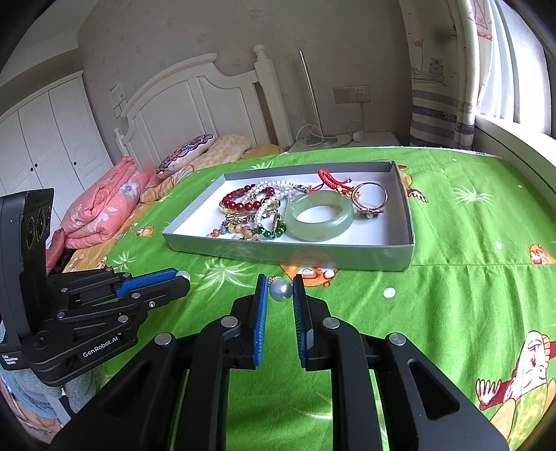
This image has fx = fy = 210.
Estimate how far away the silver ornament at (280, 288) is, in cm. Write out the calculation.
True size ≈ 1.3 cm
Opposite edges: (275, 300), (285, 280)
Apparent size = √((285 − 275)² + (300 − 280)²) = 22 px
Depth = focal length × true size / apparent size = 210 × 1.3 / 22 = 12.4 cm
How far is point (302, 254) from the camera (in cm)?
18.8
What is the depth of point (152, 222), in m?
0.38
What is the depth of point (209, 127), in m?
1.15
